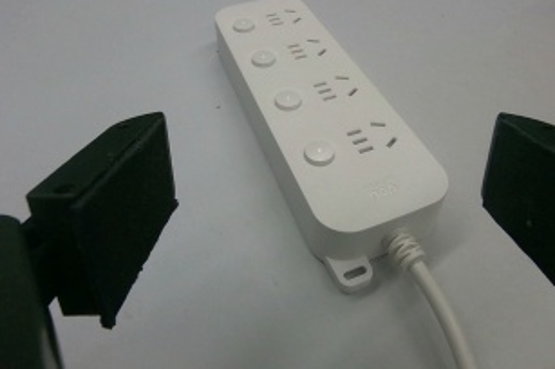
(1) Does the width of the power strip @ (362, 178) exceed 14 cm?
a: Yes b: No
Solution: b
(2) which way should the power strip @ (362, 178) move sideways to be horizontally centered in the image? select one please.
a: right b: left
Solution: b
(3) What displacement of the power strip @ (362, 178), in camera-frame left/right, up/down and forward/back, would make it coincide with the round button @ (319, 151)?
Solution: left by 2.0 cm, then up by 1.3 cm, then forward by 0.9 cm
